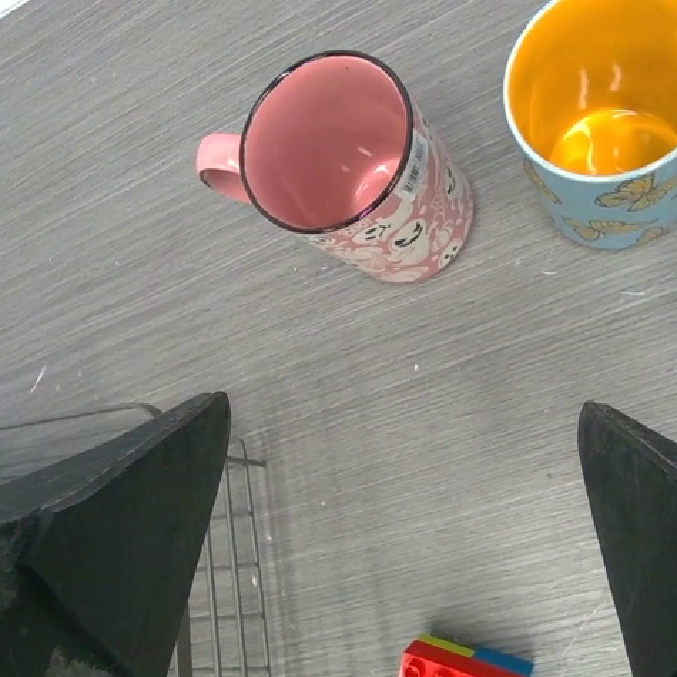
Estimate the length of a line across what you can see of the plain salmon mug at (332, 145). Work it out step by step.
Physical size ≈ 12.9 cm
Opposite edges: (256, 102), (469, 223)
Size in pixels = √((469 − 256)² + (223 − 102)²) = 245 px
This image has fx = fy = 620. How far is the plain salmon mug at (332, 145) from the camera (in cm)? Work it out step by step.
Depth = focal length × physical size ÷ size in pixels = 620 × 12.9 ÷ 245 = 32.6 cm
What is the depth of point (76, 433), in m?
0.46
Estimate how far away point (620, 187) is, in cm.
24.2
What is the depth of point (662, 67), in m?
0.28
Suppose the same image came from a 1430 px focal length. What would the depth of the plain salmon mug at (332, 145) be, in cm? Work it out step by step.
Depth = focal length × physical size ÷ size in pixels = 1430 × 12.9 ÷ 245 = 75.3 cm
